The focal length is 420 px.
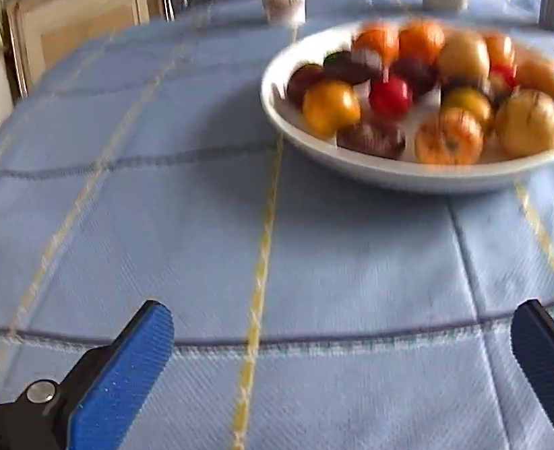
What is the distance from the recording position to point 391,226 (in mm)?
233

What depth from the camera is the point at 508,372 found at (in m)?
0.156

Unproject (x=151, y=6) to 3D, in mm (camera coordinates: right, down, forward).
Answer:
(-437, -696, 1181)

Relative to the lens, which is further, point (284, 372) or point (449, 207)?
point (449, 207)

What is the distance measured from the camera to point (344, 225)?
241 millimetres

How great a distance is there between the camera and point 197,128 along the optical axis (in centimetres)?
34.9

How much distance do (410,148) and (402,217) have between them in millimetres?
58

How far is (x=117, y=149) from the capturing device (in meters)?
0.351

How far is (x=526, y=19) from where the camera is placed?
452mm

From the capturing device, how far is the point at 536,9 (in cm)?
47.5

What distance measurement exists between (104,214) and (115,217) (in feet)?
0.040

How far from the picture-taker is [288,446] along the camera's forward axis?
157 millimetres

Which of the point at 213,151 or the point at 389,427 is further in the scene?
the point at 213,151

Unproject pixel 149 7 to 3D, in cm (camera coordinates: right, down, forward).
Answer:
(-44.1, -69.2, 118.3)

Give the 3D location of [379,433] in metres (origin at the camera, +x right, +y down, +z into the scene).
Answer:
(0.039, 0.088, 0.153)

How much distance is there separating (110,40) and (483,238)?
2.106ft

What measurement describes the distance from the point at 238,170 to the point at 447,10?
40.7 centimetres

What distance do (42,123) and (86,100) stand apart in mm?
62

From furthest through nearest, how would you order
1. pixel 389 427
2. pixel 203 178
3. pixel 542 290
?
pixel 203 178 > pixel 542 290 > pixel 389 427

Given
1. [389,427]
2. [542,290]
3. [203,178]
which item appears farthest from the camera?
[203,178]

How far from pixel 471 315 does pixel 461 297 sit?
0.012m

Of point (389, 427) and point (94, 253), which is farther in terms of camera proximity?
point (94, 253)

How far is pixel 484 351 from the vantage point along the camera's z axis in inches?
6.60
